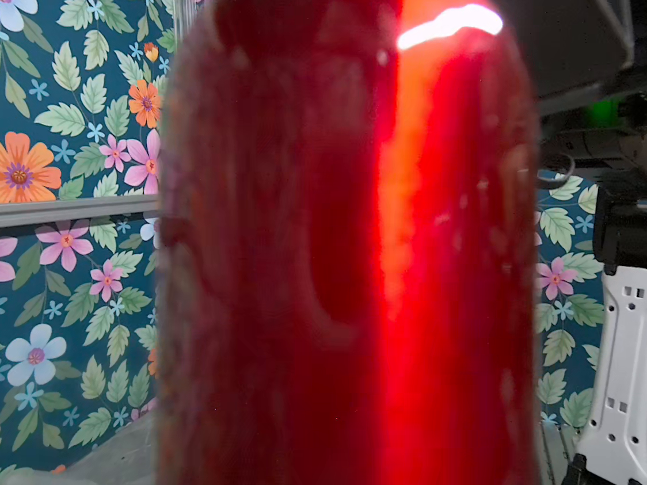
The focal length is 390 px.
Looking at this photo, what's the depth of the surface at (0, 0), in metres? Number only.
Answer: 0.545
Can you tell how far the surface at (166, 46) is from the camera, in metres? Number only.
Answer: 0.786
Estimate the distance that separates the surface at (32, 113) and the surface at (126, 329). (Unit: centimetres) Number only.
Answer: 39.6
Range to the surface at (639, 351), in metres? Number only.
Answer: 0.353
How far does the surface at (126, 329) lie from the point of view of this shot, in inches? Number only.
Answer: 31.4
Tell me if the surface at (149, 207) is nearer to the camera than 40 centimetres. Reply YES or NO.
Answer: NO
